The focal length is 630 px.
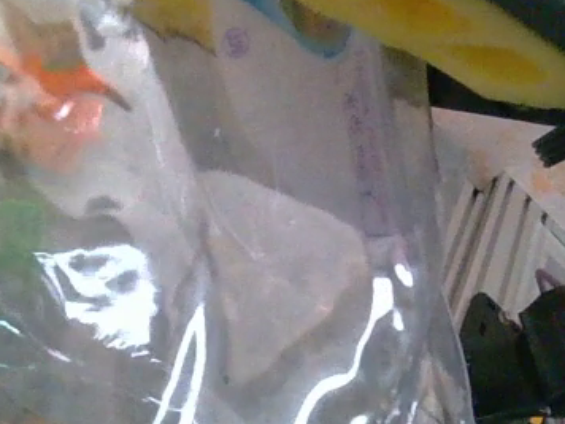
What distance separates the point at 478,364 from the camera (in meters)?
0.499

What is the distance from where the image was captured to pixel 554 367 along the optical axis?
0.427m

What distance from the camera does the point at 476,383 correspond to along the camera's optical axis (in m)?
0.492

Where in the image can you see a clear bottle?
(264,329)

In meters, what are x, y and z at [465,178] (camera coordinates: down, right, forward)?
(-0.037, 0.210, 0.719)

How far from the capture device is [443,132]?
75.1 cm

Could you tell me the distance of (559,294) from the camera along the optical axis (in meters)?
0.440

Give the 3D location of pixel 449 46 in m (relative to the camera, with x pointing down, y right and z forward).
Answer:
(-0.015, 0.015, 0.058)

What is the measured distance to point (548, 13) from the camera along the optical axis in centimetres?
4.3

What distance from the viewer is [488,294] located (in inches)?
23.90

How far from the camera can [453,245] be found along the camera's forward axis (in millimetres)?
633
